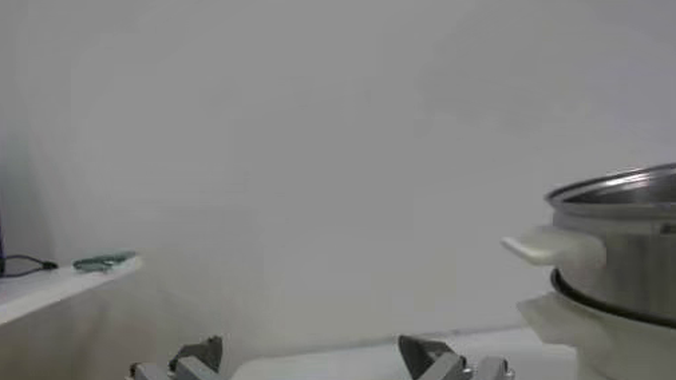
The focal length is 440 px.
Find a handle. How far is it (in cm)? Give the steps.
Location: (550, 246)
Edge pixels: (502, 240), (606, 252)
Size in pixels = sqrt((606 - 502)^2 + (252 - 240)^2) = 105 px
Real size: about 7.7 cm
Distance = focal length * real size / size in pixels = 440 * 7.7 / 105 = 32.3 cm
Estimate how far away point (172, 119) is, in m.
0.716
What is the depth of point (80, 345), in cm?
81.1
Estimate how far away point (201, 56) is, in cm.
69.2
